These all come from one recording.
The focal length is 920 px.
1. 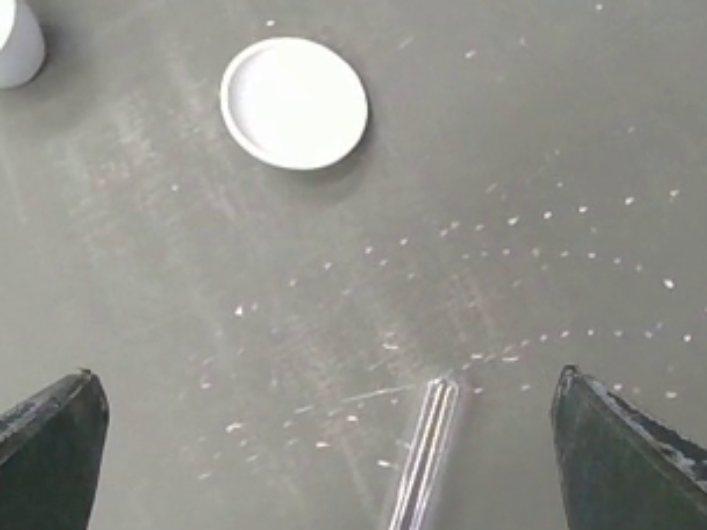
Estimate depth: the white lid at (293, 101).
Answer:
330 millimeters
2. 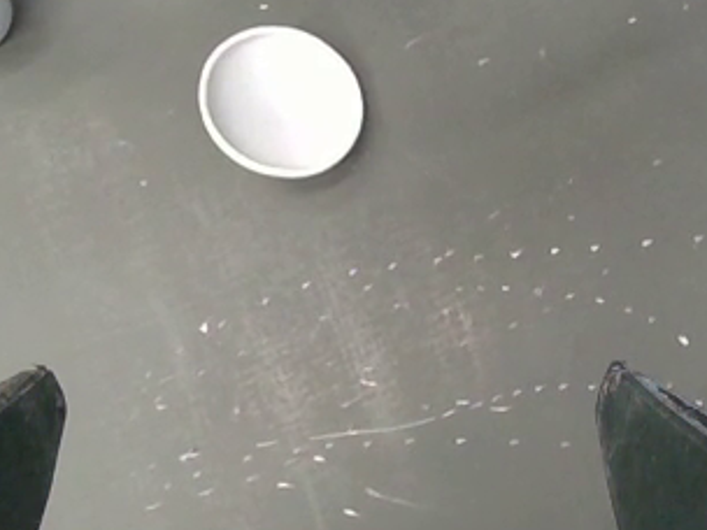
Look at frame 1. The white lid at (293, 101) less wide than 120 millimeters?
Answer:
yes
